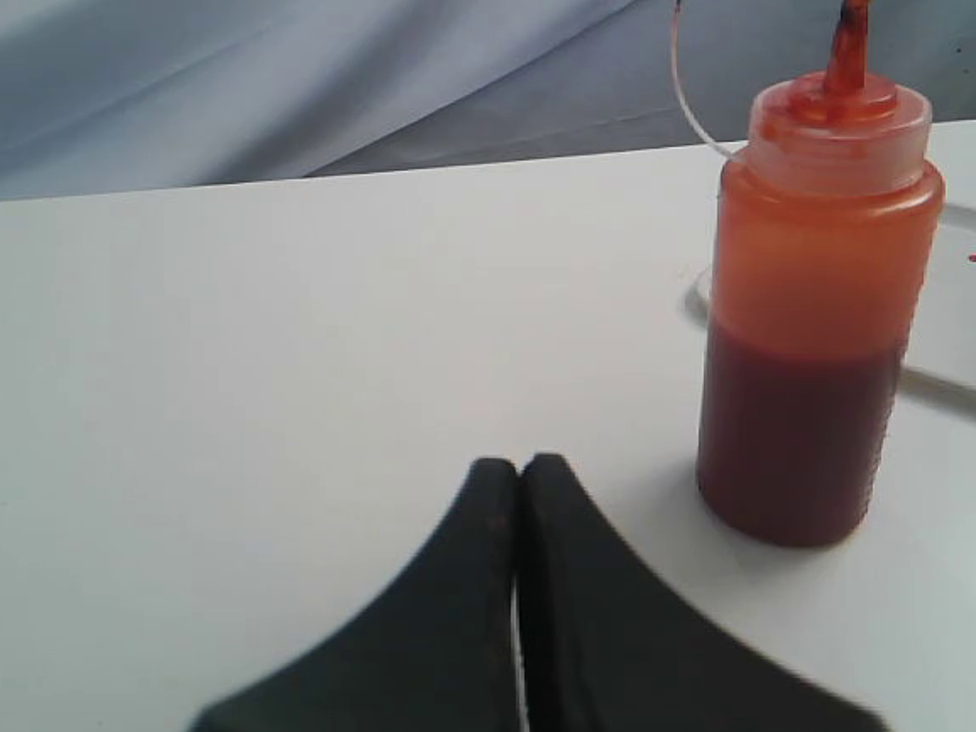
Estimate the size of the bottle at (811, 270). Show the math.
Actual size ≈ 19.1 cm
Edge pixels: (746, 532), (865, 53)
Apparent size = sqrt((865 - 746)^2 + (532 - 53)^2) = 494 px
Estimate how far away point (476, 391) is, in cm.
44.4
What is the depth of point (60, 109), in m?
1.02
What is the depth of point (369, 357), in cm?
47.8
